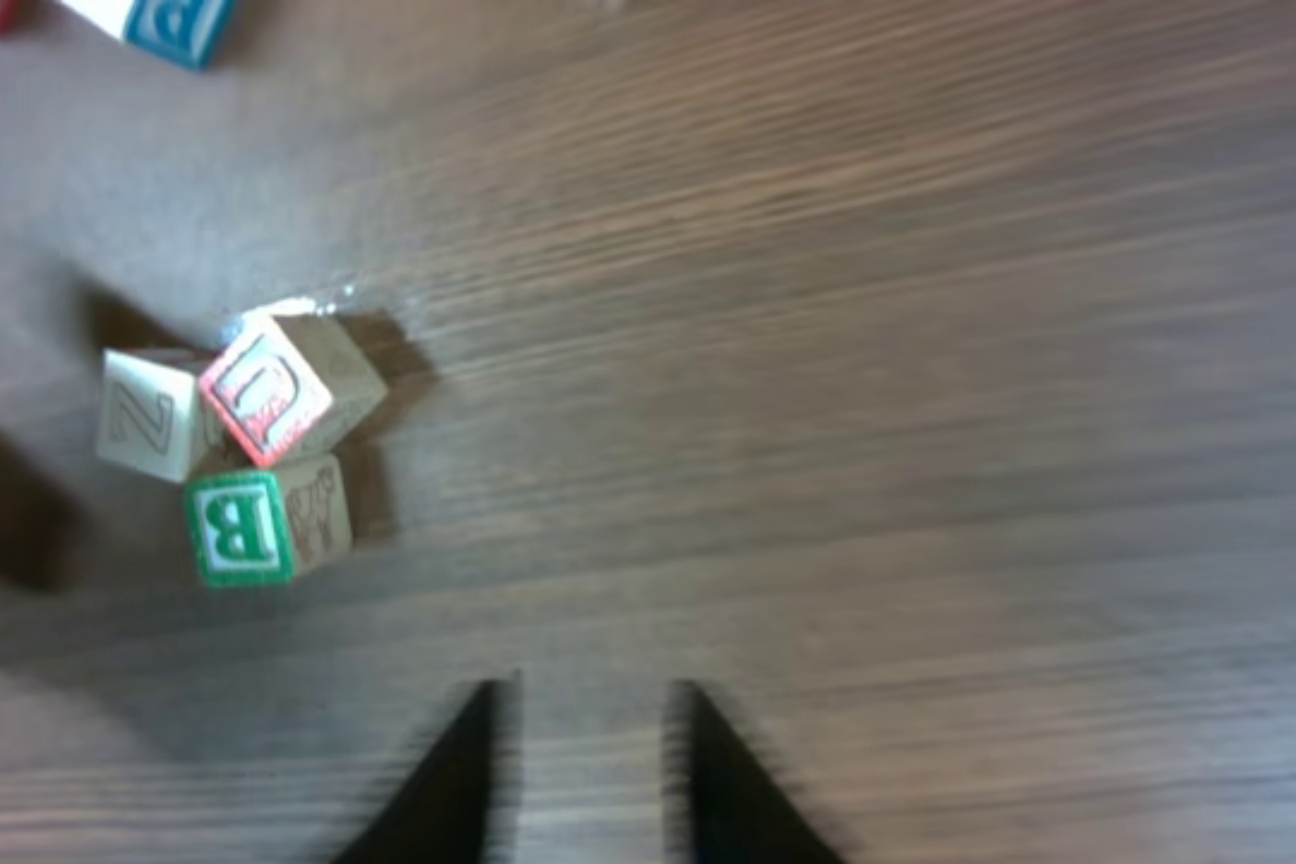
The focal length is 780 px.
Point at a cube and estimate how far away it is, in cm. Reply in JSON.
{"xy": [270, 524], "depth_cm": 20.2}
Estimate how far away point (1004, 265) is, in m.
0.183
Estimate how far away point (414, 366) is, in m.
0.218
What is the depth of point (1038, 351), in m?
0.184
